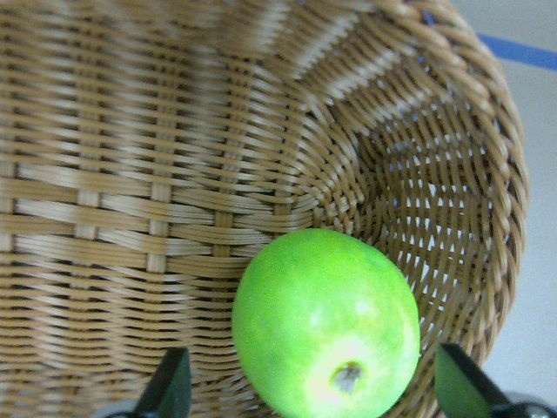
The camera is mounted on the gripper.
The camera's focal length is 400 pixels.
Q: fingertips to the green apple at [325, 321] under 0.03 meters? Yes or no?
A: yes
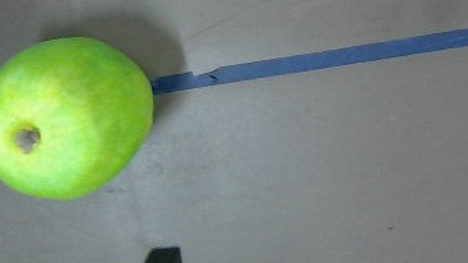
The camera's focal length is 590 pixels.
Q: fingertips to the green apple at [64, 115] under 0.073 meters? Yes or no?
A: no
